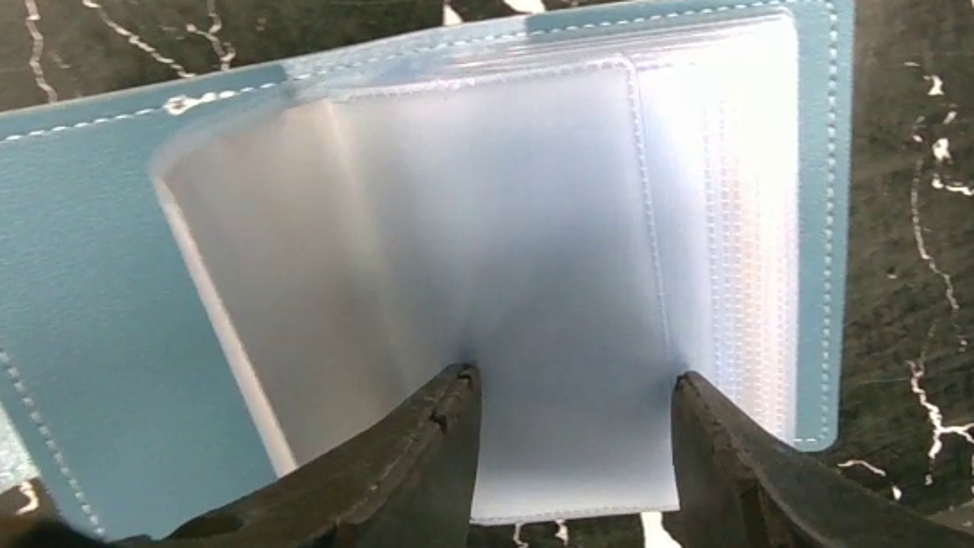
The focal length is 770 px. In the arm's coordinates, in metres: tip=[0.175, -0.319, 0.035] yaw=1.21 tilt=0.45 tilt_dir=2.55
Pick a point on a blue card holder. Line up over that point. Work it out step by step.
Blue card holder: pixel (38, 211)
Spot straight below the gripper: (571, 386)
Error right in the picture ≈ -0.093 m
Error up in the picture ≈ 0.035 m
Picture right, in the arm's axes = (cos(yaw), sin(yaw)) = (cos(1.21), sin(1.21)) = (0.353, 0.936)
Picture up, in the arm's axes = (-sin(yaw), cos(yaw)) = (-0.936, 0.353)
Move = error right × picture right + error up × picture up = -0.093 × (0.353, 0.936) + 0.035 × (-0.936, 0.353) = (-0.066, -0.075) m
Target = tip + move = (0.175, -0.319) + (-0.066, -0.075) = (0.109, -0.394) m
Distance to move = √((-0.066)² + (-0.075)²) = 0.100 m
Lined up already (within 0.02 m)? 0.100 ≥ 0.02, so no
